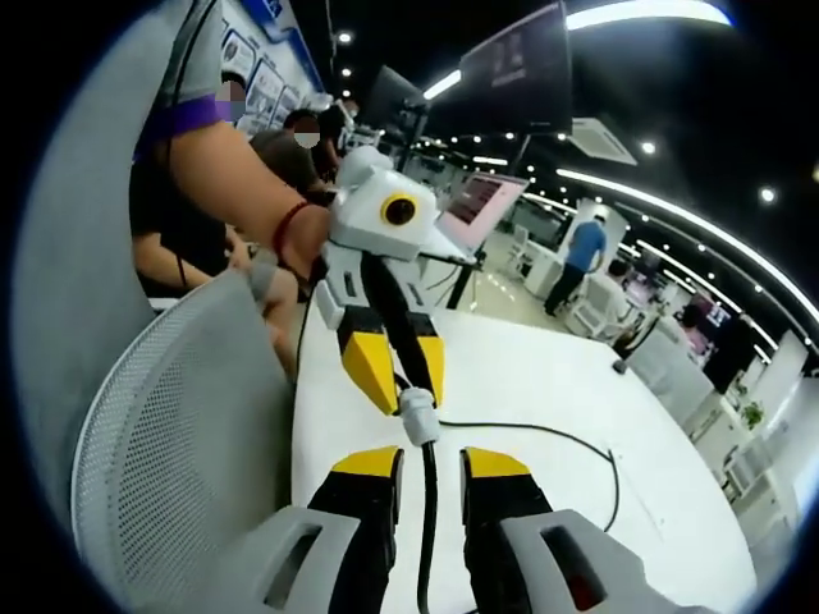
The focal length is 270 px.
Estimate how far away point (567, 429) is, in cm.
45.6
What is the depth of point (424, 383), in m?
0.166
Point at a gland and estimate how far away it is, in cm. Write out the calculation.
Pixel: (417, 417)
Edge pixels: (401, 422), (435, 409)
Size in pixels = √((435 − 401)² + (422 − 409)²) = 36 px
Physical size ≈ 2.0 cm
Depth = focal length × physical size ÷ size in pixels = 270 × 2.0 ÷ 36 = 15.0 cm
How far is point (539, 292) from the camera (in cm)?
390.9
